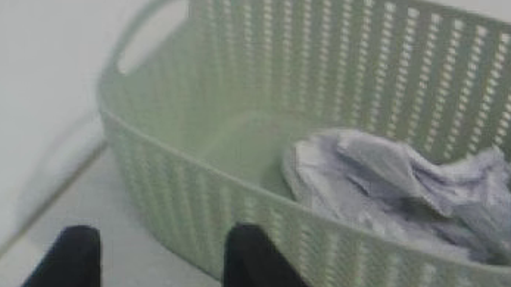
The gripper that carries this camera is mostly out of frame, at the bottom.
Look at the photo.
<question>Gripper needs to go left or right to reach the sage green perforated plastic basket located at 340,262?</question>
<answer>Right, I think.</answer>
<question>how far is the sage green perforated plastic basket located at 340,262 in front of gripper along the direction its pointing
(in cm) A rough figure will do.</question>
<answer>Something like 13 centimeters.</answer>
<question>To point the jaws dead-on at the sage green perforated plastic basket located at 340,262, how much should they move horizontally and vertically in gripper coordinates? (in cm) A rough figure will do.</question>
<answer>You'd move 7 centimeters right and 9 centimeters down.</answer>
